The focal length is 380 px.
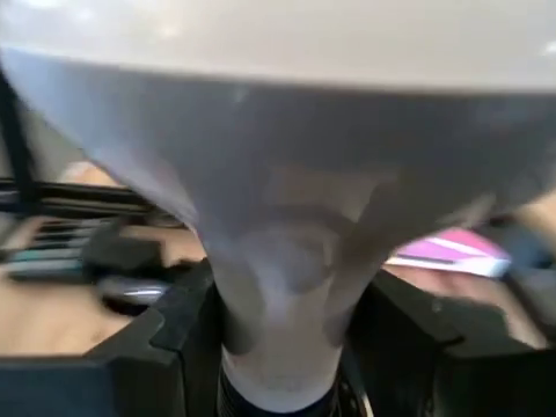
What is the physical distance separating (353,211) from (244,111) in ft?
0.071

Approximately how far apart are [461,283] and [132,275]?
0.484 metres

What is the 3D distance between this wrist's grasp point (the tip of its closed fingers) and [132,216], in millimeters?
524

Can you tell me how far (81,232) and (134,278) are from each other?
0.424 feet

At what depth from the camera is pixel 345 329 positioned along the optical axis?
88mm

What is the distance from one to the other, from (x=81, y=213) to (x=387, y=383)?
0.581m

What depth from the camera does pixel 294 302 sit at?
0.072 metres

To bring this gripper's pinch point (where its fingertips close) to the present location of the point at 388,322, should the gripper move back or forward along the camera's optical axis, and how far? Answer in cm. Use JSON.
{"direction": "back", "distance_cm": 3.2}

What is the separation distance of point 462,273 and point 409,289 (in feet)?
1.966

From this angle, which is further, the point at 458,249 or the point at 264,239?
the point at 458,249

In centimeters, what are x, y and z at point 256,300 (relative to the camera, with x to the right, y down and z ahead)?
(-0.4, 1.8, 7.4)

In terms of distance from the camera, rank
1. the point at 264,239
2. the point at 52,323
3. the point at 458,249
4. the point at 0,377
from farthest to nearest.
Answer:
the point at 458,249, the point at 52,323, the point at 264,239, the point at 0,377

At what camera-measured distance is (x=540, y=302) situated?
553mm

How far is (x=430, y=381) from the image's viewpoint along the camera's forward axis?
0.065 metres

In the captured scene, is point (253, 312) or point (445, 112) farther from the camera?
point (253, 312)

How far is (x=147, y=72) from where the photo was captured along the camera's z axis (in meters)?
0.043

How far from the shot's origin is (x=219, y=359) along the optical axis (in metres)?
0.088

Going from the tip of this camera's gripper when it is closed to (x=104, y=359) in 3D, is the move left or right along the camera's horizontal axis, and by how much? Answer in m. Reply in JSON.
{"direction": "left", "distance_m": 0.017}

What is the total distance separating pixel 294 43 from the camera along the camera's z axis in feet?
0.144

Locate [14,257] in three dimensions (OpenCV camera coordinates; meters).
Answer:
(-0.352, 0.066, 0.469)

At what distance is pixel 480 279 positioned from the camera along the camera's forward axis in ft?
1.991

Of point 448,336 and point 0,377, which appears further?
point 448,336

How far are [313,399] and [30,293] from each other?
479mm

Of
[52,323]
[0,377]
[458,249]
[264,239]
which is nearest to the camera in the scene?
[0,377]

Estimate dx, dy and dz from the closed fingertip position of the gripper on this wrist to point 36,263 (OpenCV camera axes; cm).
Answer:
(-31.5, 5.3, 35.0)

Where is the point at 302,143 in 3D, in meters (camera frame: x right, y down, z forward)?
(0.003, -0.008, 0.047)

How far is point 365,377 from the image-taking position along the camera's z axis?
0.089 metres
